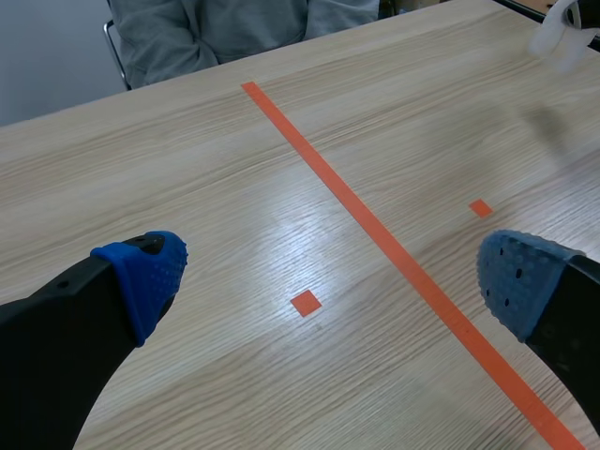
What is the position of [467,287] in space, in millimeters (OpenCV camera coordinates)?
(151, 51, 337)

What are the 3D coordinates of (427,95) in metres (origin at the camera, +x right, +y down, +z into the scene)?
(0.174, -0.192, 0.512)

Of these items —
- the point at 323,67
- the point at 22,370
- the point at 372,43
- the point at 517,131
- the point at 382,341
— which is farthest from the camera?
the point at 372,43

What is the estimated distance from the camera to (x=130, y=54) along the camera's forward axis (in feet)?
2.22

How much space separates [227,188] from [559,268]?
35.7cm

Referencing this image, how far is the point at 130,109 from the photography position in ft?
1.58

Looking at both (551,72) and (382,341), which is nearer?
(382,341)

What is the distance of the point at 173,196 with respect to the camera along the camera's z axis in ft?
1.30

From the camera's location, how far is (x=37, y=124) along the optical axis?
46.3 centimetres

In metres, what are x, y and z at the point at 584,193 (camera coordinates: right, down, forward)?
(0.315, -0.043, 0.408)

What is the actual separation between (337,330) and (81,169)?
34.0 cm

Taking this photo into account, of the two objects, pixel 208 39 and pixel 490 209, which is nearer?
pixel 490 209

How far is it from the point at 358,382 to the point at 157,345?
6.49 inches

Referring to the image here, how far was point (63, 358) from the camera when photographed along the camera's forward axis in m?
0.07

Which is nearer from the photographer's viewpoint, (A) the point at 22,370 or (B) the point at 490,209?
(A) the point at 22,370

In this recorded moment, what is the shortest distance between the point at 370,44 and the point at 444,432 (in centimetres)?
55.4

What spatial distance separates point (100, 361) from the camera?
0.265 ft

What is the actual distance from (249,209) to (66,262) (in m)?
0.18

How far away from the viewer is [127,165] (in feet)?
1.38

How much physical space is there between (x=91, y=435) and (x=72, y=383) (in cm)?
24.6

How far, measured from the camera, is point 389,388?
0.28 meters

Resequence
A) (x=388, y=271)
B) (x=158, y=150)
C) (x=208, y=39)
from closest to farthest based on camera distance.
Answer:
(x=388, y=271) → (x=158, y=150) → (x=208, y=39)

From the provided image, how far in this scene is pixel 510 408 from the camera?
0.911 ft
